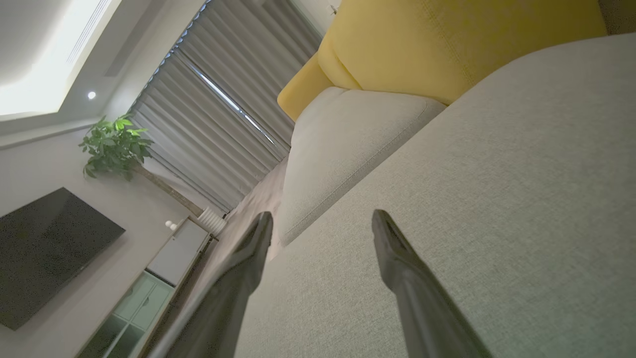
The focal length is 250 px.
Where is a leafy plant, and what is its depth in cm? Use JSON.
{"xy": [115, 143], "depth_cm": 271.5}
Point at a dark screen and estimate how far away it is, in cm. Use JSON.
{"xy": [44, 248], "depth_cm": 188.1}
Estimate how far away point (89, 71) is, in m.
2.651
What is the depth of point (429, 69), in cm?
54.7
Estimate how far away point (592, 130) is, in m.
0.189
